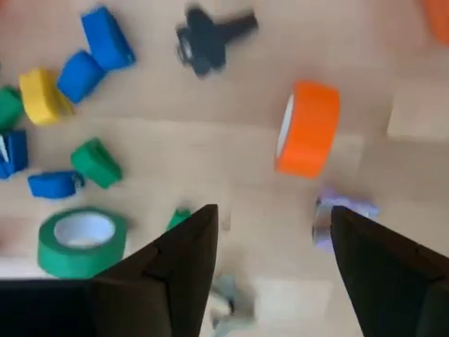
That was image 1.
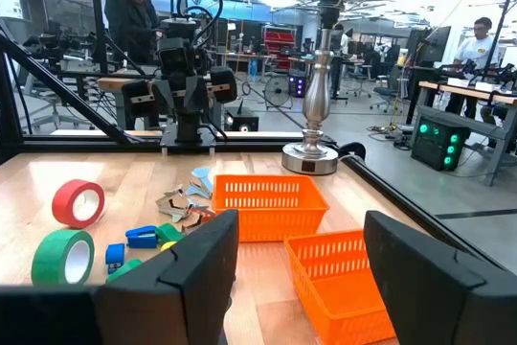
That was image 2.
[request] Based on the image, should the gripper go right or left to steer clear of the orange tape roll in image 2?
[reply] right
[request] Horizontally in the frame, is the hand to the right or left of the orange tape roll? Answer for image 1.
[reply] left
